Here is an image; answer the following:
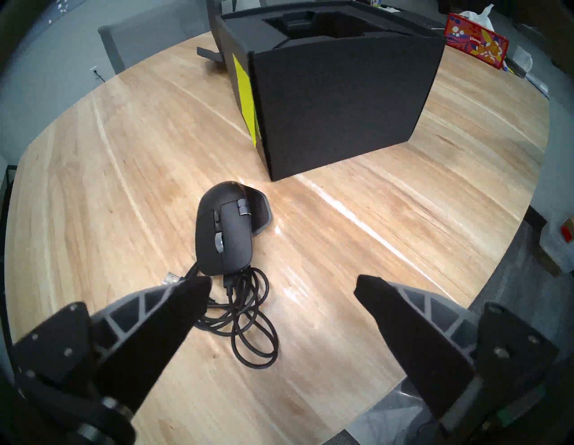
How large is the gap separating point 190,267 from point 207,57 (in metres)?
0.48

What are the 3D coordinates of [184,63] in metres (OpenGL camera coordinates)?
(-0.284, 0.445, -0.547)

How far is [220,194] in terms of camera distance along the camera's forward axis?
0.722ft

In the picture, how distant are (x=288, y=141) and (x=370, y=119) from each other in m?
0.11

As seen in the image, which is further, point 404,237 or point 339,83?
point 404,237

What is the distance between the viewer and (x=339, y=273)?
217 mm

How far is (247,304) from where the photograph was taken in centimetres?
18.9

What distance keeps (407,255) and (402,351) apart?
0.557 feet

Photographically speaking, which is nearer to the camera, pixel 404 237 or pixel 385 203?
pixel 404 237

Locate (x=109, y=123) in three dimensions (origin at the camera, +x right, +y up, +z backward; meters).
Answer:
(-0.387, 0.216, -0.416)

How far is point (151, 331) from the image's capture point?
0.215ft

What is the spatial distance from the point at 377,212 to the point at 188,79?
0.53 meters

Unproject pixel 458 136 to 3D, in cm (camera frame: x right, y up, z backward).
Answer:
(28.5, 14.0, -31.6)

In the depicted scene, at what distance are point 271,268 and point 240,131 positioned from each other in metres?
0.24

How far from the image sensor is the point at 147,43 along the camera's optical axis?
0.68 m

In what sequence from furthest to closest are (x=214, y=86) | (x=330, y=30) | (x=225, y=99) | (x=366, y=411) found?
1. (x=214, y=86)
2. (x=225, y=99)
3. (x=330, y=30)
4. (x=366, y=411)

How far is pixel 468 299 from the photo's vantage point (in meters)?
0.19

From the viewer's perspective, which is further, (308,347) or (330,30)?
(330,30)

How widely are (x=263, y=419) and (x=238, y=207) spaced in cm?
18.7

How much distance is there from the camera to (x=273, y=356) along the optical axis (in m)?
0.16

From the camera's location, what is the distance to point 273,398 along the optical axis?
0.16 meters

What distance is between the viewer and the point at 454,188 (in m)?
0.26

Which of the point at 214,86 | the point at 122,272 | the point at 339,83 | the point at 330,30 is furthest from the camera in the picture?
the point at 214,86
